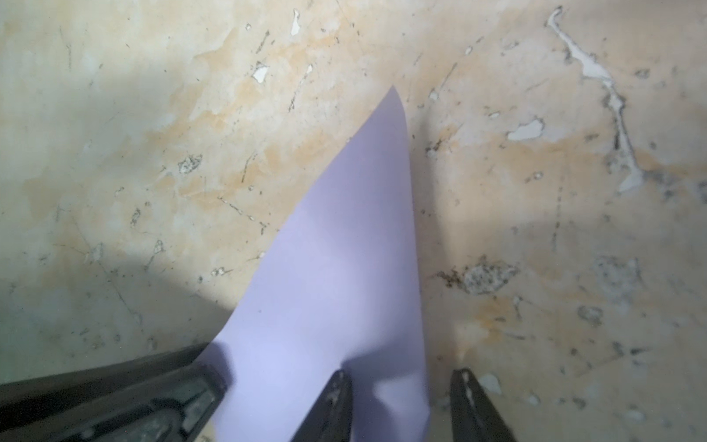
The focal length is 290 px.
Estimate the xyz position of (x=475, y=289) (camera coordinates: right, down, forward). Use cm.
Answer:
(4.1, 2.1, 9.3)

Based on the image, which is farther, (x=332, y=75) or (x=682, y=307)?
(x=332, y=75)

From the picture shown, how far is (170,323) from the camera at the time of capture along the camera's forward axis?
6.08 inches

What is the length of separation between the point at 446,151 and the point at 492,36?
0.04 metres

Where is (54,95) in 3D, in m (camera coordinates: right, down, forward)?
(-0.177, -0.070, 0.202)

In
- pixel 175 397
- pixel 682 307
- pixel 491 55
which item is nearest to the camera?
pixel 682 307

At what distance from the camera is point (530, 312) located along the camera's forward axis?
0.09 m

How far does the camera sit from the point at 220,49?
0.477 feet

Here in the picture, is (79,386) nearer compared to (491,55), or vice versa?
(491,55)

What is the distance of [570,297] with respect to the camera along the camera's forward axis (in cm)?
8.1

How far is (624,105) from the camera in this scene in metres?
0.08

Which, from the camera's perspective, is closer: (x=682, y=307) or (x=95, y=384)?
(x=682, y=307)

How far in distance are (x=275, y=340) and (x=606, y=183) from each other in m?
0.12

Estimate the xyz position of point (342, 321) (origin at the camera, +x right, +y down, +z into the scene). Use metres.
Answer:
(-0.003, 0.033, 0.107)

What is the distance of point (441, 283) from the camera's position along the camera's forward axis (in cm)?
9.8

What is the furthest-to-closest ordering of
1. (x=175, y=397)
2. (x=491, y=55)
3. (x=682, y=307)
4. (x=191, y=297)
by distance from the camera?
(x=191, y=297), (x=175, y=397), (x=491, y=55), (x=682, y=307)

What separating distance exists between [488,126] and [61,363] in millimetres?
251

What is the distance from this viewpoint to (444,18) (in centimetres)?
10.0

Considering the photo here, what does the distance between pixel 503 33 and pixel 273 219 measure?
107 millimetres

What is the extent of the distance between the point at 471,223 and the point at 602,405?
0.202 feet

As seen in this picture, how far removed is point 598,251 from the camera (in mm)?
78

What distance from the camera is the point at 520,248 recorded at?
0.286ft

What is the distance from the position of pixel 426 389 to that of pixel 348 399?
27 mm
